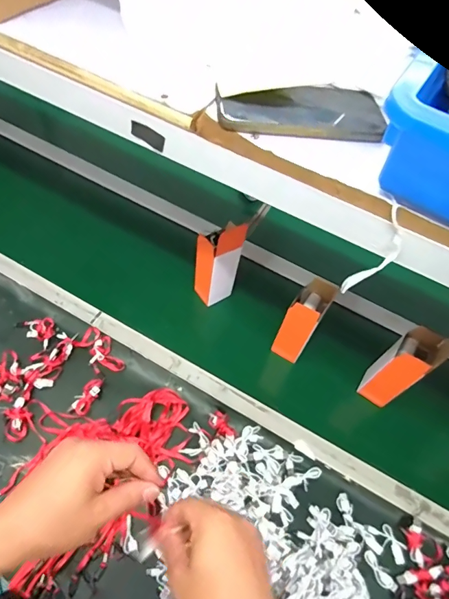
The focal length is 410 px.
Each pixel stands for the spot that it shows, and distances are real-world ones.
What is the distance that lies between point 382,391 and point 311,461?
186 mm

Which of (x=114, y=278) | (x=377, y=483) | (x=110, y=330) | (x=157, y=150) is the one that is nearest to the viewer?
(x=157, y=150)

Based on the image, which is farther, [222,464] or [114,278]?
[114,278]

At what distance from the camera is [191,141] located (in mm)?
391

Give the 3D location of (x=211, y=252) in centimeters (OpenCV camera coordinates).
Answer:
(-2.6, -9.0, 78.0)

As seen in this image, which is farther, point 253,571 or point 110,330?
point 110,330

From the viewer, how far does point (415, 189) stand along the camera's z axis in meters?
0.317

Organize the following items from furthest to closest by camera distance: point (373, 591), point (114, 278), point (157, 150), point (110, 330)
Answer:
point (114, 278) > point (110, 330) > point (373, 591) > point (157, 150)

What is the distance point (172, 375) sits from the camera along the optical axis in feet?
2.707

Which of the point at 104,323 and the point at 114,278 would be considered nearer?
the point at 104,323

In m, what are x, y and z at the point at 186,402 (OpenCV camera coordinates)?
(-0.073, 0.198, 0.781)

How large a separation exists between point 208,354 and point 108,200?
599 mm

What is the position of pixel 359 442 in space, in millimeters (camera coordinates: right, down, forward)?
(322, 340, 976)

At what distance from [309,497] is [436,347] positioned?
13.36 inches

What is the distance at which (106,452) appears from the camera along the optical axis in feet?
1.159

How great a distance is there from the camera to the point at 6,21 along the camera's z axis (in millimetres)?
434

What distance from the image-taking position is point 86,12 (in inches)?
17.59

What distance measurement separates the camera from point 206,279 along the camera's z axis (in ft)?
2.757

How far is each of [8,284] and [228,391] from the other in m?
0.536

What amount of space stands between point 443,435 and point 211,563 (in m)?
0.723

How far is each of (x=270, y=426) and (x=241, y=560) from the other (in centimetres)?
44.9

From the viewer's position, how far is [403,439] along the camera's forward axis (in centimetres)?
92.2

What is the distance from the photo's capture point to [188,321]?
1185 millimetres
